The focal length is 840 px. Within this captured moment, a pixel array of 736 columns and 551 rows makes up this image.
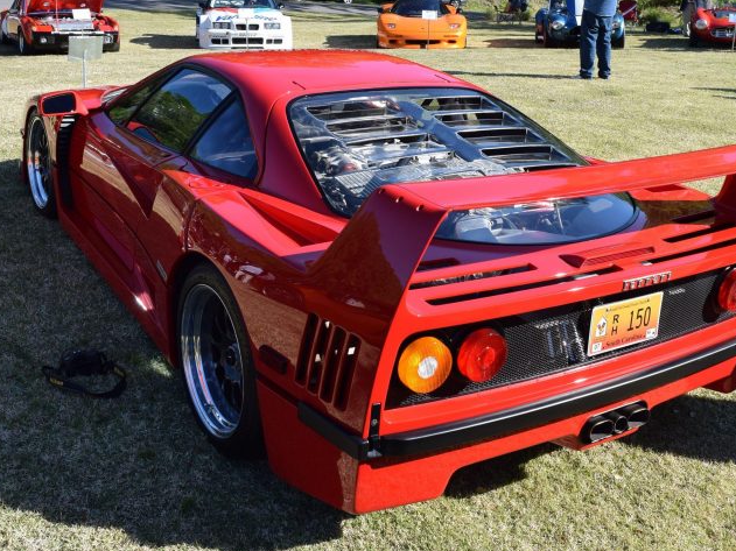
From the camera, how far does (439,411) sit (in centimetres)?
218

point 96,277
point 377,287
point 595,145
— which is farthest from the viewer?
point 595,145

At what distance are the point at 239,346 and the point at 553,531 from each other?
1.11 metres

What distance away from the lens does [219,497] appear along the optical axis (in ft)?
8.76

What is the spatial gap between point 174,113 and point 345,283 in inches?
70.2

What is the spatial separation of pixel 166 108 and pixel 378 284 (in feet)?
6.54

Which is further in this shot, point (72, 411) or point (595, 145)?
point (595, 145)

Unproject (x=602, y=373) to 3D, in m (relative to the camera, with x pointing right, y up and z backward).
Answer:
(0.67, -0.28, -2.41)

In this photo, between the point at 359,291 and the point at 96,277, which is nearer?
the point at 359,291

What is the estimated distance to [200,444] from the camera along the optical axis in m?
2.94

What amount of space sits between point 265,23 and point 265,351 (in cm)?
1243

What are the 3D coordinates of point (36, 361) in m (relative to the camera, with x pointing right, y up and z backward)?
(-1.34, -0.35, -3.48)

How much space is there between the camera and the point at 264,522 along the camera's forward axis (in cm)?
257

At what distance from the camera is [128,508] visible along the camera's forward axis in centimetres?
262

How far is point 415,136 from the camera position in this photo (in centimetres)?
318

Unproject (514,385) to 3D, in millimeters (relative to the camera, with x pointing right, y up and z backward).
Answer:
(402, -300, -2297)

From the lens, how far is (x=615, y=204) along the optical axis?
112 inches

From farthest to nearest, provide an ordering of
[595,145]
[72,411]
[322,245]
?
[595,145] → [72,411] → [322,245]

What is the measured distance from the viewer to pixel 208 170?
312 cm

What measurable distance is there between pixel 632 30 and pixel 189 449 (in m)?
21.8

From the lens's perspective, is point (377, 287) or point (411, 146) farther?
point (411, 146)

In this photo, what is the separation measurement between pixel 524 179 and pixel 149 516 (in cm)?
150

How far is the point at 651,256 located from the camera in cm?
241
